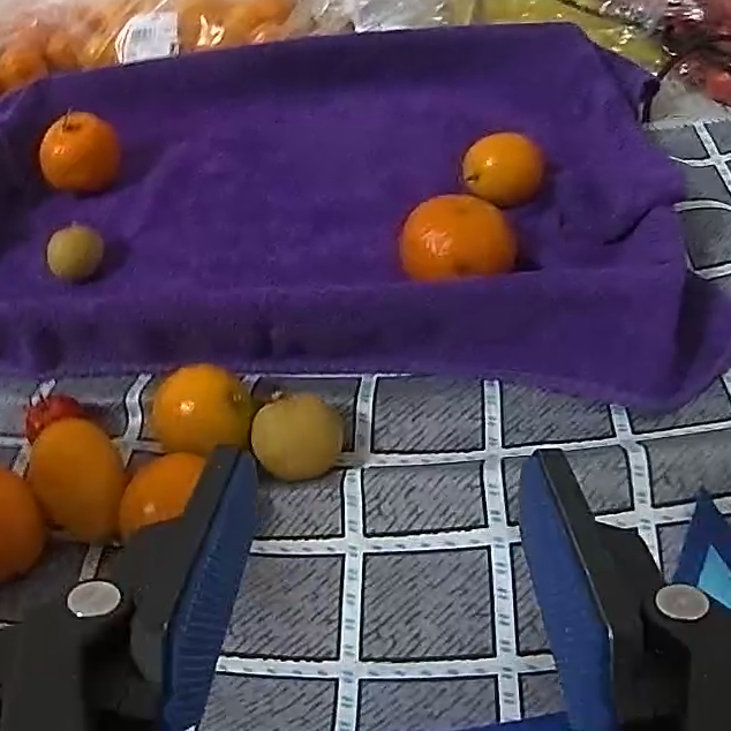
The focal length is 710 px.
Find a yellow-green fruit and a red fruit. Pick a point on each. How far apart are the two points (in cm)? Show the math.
Yellow-green fruit: pixel (296, 436), depth ≈ 21.2 cm
Red fruit: pixel (52, 415), depth ≈ 22.8 cm
Offset in the image plane ≈ 9.1 cm
Depth offset = 22.8 − 21.2 = 1.6 cm
Total distance = √(offset in the image plane² + depth offset²) = √(9.1² + 1.6²) = 9.2 cm
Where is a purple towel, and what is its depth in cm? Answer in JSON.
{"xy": [260, 309], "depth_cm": 23.4}
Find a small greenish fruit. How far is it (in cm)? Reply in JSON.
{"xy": [75, 251], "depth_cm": 29.0}
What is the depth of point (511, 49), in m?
0.370
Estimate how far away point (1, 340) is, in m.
0.249
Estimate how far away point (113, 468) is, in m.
0.208
